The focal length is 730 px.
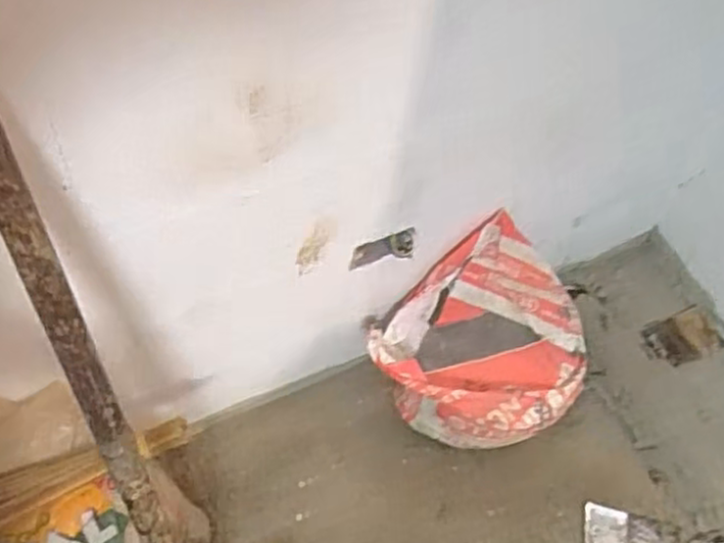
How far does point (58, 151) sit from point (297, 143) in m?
0.248

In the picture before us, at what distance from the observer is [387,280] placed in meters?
1.158

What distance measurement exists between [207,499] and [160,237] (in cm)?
57.1

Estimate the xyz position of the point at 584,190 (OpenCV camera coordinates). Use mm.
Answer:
(387, -141, 1272)

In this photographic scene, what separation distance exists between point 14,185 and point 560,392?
2.790 ft

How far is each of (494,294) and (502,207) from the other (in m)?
0.160

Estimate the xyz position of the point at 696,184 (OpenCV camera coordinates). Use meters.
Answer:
(0.623, -0.162, 1.363)

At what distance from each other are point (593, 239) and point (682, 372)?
309mm

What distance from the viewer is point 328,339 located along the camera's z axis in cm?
123.6

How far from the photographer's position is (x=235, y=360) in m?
1.105

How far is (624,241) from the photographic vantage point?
4.909 ft

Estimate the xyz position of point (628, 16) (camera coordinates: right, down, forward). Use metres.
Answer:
(0.361, -0.346, 0.991)

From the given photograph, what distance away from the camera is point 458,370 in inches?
45.67

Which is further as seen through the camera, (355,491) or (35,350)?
(355,491)

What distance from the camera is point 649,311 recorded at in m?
1.515

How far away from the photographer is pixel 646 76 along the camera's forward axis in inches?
43.57

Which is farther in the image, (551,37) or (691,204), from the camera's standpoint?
(691,204)

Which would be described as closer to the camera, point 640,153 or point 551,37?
point 551,37

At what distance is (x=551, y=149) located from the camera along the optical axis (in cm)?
114.0

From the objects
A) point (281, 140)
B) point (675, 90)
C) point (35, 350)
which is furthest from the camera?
point (675, 90)

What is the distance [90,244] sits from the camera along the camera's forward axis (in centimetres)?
79.5

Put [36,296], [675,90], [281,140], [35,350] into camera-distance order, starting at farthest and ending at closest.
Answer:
[675,90], [35,350], [281,140], [36,296]

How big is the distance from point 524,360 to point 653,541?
1.311ft
